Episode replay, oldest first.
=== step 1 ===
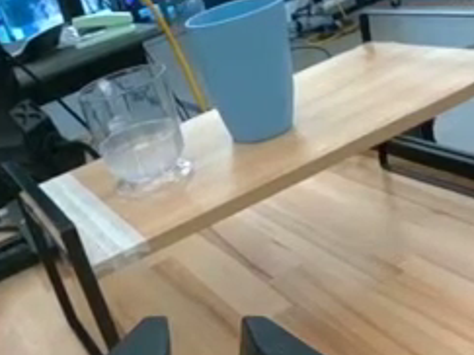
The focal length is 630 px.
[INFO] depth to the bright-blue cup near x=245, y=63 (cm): 50.0
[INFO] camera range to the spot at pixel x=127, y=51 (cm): 116.2
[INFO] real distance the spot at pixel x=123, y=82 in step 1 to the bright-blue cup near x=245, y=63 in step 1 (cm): 9.4
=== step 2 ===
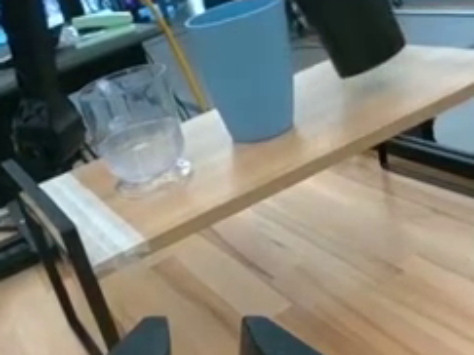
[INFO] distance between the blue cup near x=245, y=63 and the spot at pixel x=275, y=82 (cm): 3.1
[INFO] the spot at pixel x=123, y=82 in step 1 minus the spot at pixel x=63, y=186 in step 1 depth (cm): -7.4
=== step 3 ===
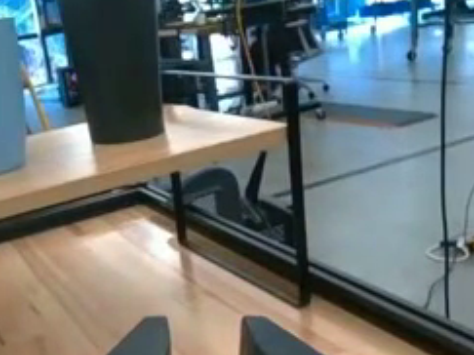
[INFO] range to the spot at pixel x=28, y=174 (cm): 42.7
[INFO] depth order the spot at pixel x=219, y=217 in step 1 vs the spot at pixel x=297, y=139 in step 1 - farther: spot at pixel x=297, y=139 in step 1
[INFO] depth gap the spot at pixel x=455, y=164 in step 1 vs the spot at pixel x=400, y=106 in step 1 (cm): 17.7
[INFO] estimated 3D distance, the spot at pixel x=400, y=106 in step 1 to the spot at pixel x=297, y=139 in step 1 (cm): 8.6
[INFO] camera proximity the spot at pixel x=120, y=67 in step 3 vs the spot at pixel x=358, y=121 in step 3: spot at pixel x=120, y=67 in step 3
